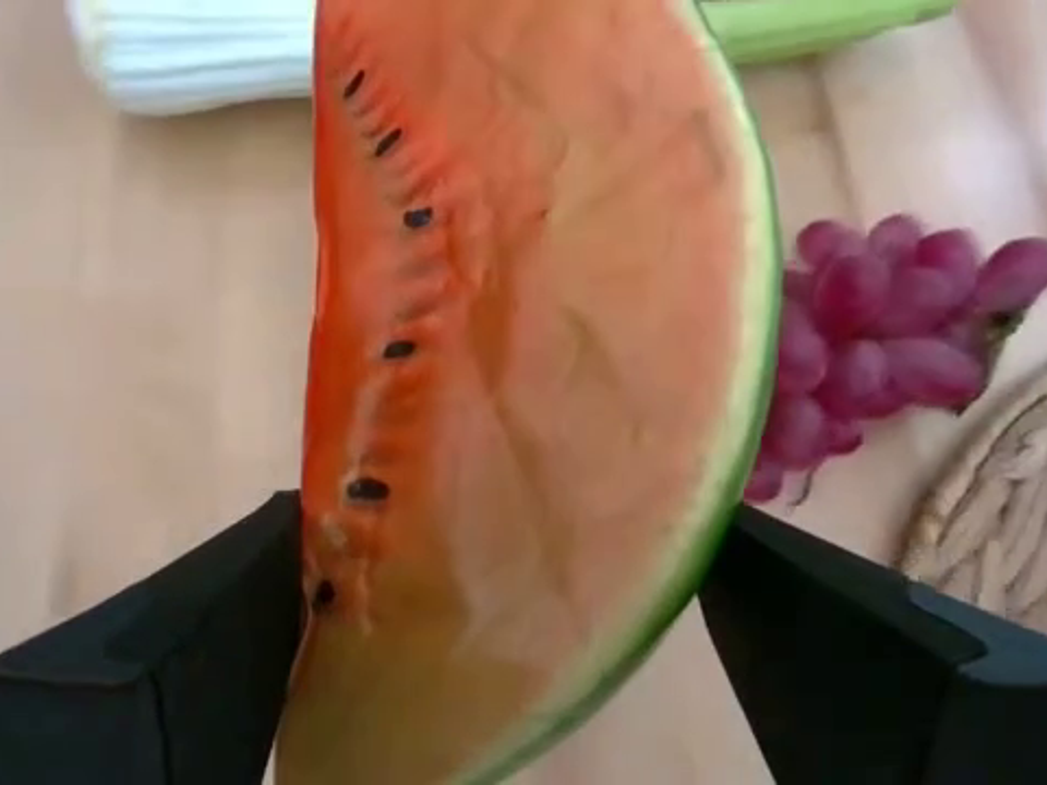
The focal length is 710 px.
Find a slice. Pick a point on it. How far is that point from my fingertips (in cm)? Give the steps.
Where the fingertips would meet: pixel (510, 517), depth ≈ 10.9 cm
Slice: pixel (550, 291), depth ≈ 8.3 cm
Forward = object depth − fingertip depth = 8.3 − 10.9 = -2.6 cm
Right of the fingertips ≈ 0.2 cm
Down from the fingertips ≈ -3.1 cm
Straight-line distance = √(forward² + right² + down²) = √((-2.6)² + 0.2² + (-3.1)²) = 4.1 cm
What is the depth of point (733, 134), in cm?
8.1
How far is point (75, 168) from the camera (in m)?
0.237
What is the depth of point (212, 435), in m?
0.214
